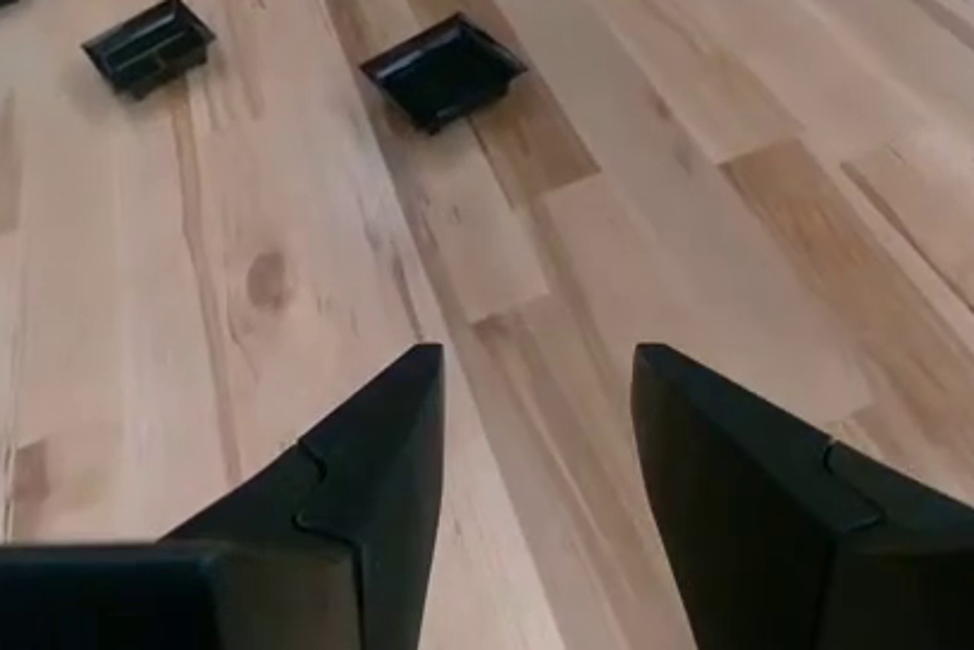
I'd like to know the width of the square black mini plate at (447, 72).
6.0 centimeters wide.

